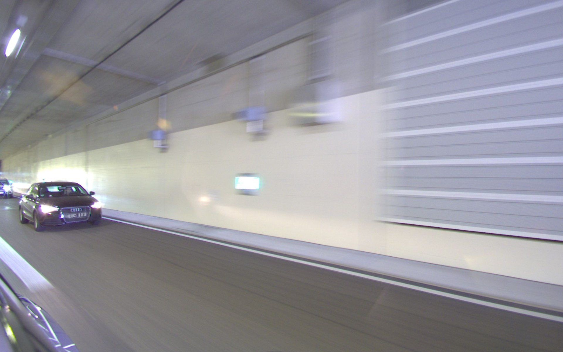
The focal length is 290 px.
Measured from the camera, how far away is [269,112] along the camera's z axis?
7282 millimetres

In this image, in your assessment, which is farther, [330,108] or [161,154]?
[161,154]

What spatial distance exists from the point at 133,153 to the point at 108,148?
2.92 metres

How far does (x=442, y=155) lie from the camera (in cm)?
474

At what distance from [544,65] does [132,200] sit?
13.3m

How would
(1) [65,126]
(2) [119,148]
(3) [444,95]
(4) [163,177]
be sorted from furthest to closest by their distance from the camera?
(1) [65,126] > (2) [119,148] > (4) [163,177] > (3) [444,95]

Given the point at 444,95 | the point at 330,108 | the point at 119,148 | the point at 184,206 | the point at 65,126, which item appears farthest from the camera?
the point at 65,126

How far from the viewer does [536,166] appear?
3.96m

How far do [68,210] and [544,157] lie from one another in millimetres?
11580

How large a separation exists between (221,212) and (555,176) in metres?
7.09

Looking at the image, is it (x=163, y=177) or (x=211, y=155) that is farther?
(x=163, y=177)

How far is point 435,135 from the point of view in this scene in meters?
4.81

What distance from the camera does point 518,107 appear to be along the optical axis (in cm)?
407

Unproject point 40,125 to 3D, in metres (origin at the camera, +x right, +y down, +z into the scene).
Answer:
(-15.61, -3.15, 19.31)

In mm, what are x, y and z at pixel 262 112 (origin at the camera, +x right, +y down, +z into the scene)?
(-368, -1516, 7289)

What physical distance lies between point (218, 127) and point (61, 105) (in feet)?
34.0

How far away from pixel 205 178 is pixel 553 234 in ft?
25.6

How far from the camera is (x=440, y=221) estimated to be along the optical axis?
477 centimetres

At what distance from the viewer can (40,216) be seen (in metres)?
8.96

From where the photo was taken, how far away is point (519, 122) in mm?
4088

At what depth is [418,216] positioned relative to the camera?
4.94m

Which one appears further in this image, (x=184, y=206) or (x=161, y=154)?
(x=161, y=154)

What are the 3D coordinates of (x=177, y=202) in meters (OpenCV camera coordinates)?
(-3.44, 0.92, 10.10)
